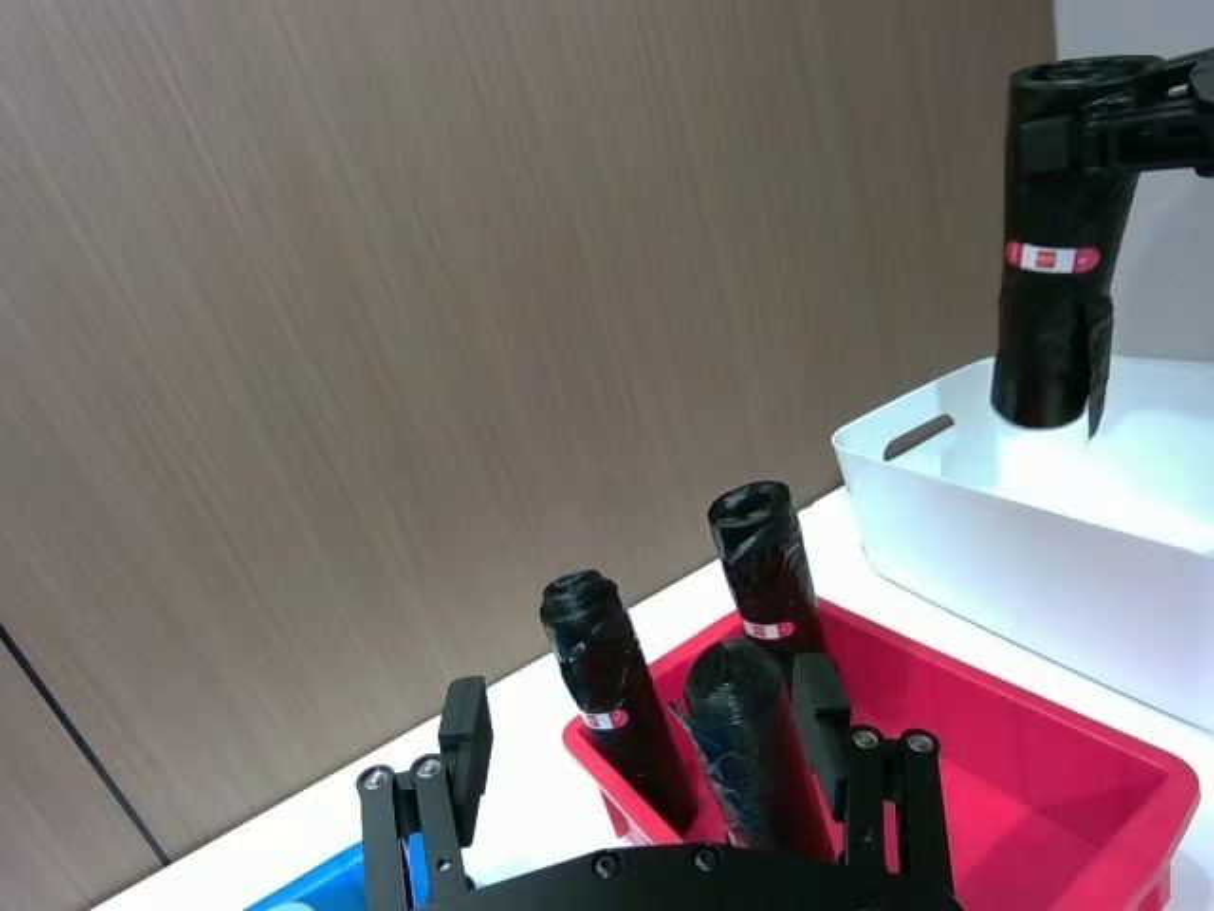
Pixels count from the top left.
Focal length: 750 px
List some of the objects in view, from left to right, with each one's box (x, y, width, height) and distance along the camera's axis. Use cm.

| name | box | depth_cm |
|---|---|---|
| red plastic bin | [563, 602, 636, 309] | 34.8 |
| white plastic bin | [833, 357, 381, 372] | 37.6 |

